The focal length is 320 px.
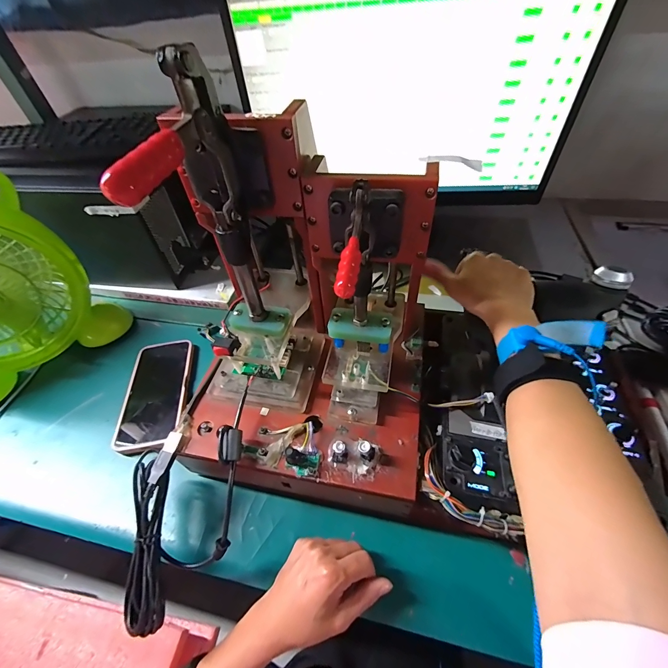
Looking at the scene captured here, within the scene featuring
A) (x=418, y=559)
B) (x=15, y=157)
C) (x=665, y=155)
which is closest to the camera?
(x=418, y=559)

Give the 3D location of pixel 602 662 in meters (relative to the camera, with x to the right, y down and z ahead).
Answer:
(0.110, 0.135, 0.133)

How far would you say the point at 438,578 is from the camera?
0.297 meters

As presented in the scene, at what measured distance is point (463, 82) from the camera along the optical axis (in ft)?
1.562

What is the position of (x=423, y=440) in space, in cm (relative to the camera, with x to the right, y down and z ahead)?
(9.3, 11.0, 33.6)

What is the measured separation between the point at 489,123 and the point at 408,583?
618mm

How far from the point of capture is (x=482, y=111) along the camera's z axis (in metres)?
0.495

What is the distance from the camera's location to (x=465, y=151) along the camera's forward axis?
0.539 m

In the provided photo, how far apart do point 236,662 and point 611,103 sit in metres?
0.957

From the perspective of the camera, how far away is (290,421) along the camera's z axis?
34.2 cm

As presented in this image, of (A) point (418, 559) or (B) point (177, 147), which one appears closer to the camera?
(B) point (177, 147)

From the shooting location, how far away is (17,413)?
0.463 m

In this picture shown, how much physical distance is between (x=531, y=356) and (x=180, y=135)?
27.6 cm

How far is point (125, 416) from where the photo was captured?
1.427 ft

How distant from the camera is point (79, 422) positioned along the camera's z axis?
0.450m

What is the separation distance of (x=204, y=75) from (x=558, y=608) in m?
0.350

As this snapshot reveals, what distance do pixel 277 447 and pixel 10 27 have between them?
1.046m

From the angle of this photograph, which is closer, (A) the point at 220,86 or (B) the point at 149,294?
(B) the point at 149,294

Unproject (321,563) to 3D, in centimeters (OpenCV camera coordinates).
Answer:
(-1.1, 19.5, 27.6)

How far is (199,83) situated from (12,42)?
2.859 ft

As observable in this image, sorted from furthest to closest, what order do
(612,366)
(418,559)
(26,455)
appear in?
(26,455) > (612,366) > (418,559)

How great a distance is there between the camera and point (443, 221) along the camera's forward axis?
2.225 ft
